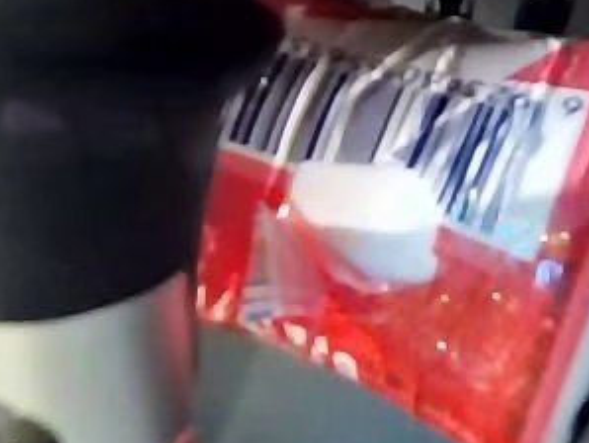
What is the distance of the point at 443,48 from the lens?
0.093 metres

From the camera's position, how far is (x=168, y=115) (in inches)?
2.24

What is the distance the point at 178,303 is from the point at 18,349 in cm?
1.7

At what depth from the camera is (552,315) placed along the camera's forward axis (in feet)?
0.280

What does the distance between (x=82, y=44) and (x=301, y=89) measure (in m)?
0.055

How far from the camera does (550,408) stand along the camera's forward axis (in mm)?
88

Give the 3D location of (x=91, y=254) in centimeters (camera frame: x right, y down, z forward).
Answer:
(-2.0, 0.3, 6.4)

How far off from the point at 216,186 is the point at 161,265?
0.119 feet

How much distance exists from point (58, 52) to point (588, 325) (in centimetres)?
7.6

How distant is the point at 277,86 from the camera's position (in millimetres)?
101

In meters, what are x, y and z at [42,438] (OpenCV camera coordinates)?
(-0.030, 0.026, 0.079)

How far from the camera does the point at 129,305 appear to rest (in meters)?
0.070

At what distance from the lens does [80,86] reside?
5.1cm

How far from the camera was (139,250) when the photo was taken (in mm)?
66

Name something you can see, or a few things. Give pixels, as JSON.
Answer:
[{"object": "red gum tub", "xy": [431, 246]}]
